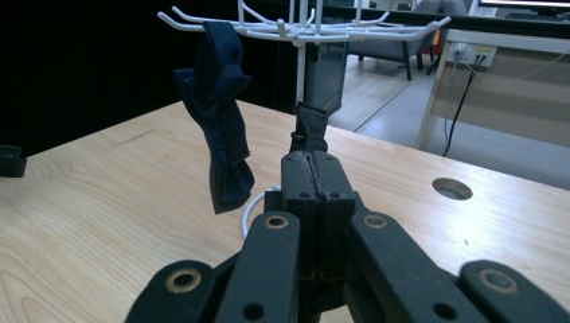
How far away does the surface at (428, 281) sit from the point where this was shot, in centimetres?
5.3 cm

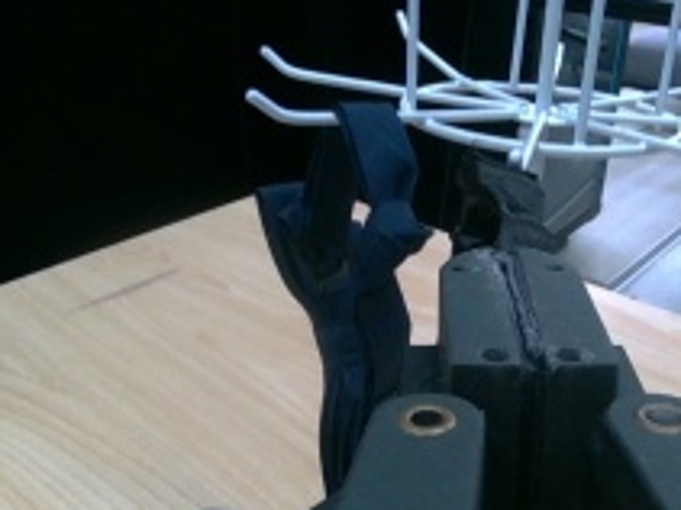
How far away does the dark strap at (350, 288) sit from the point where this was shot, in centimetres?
22.3 cm

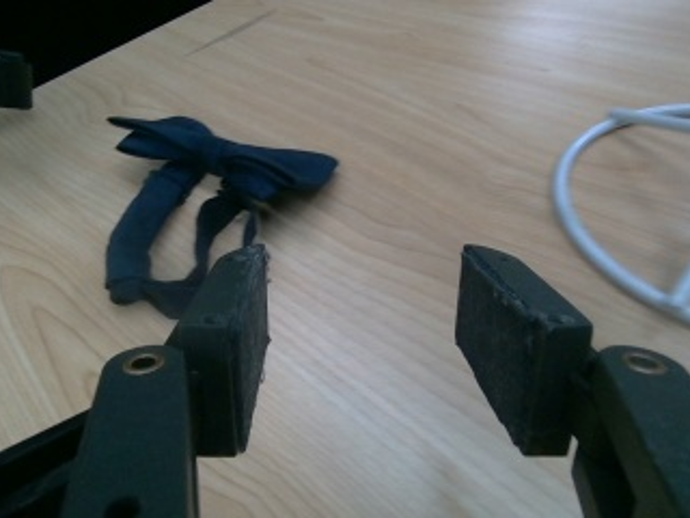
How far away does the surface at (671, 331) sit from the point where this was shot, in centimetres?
16.1 cm

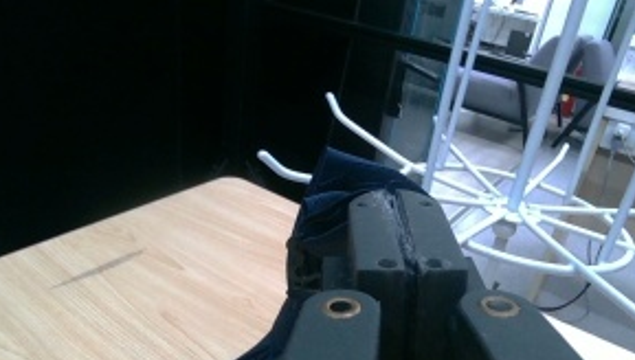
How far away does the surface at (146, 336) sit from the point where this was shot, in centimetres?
37.9 cm

